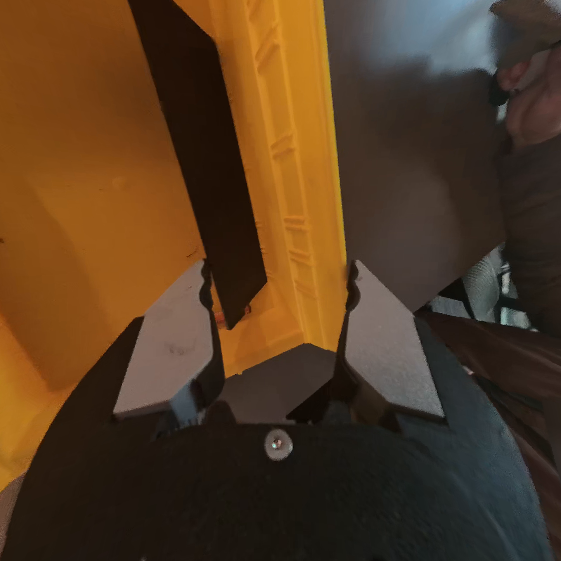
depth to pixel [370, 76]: 22.6 cm
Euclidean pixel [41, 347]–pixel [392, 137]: 36.1 cm
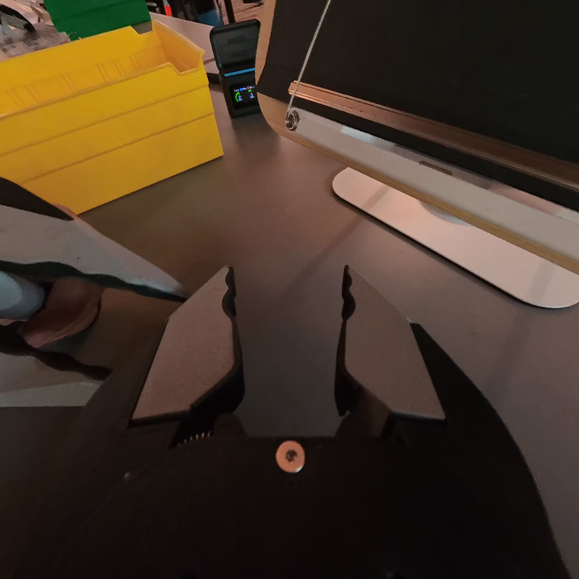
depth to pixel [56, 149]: 23.5 cm
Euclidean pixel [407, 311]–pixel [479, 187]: 9.7 cm
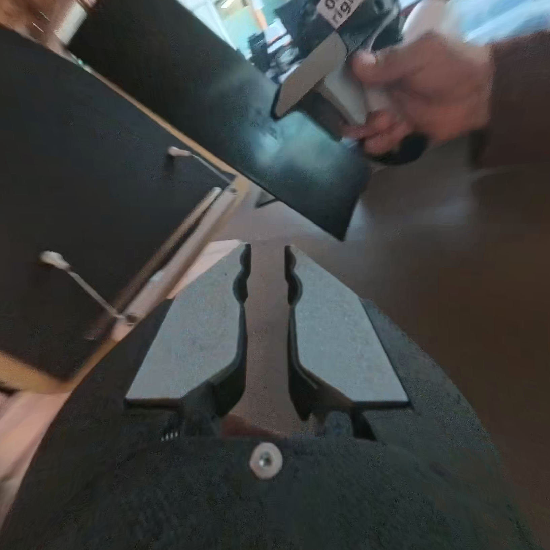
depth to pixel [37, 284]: 22.3 cm
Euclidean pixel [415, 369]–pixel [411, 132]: 24.5 cm
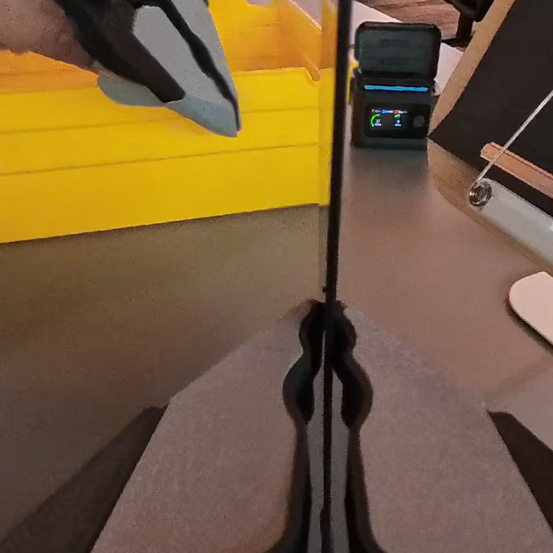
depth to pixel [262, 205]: 43.3 cm
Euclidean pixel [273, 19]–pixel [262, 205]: 21.2 cm
